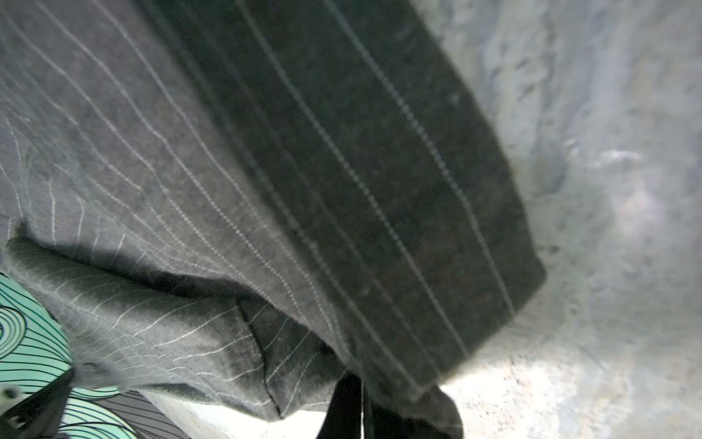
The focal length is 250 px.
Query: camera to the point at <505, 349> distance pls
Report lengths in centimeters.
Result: 7.0
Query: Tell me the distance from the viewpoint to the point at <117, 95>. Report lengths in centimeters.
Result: 6.1
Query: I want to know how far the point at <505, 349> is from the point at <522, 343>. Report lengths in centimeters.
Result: 0.5
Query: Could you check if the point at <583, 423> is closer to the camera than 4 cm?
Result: no
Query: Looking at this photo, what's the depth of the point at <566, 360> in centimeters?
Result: 6.4
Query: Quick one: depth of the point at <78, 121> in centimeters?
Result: 6.8
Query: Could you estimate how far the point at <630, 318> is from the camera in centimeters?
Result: 5.3
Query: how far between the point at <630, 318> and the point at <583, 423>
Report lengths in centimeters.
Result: 4.1
